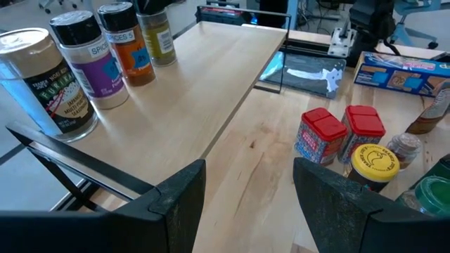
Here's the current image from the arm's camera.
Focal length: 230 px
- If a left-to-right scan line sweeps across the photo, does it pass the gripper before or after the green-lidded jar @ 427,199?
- Before.
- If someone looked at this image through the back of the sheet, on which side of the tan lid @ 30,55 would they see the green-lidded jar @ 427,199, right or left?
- Left.
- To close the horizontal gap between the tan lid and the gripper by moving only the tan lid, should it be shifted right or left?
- Right.
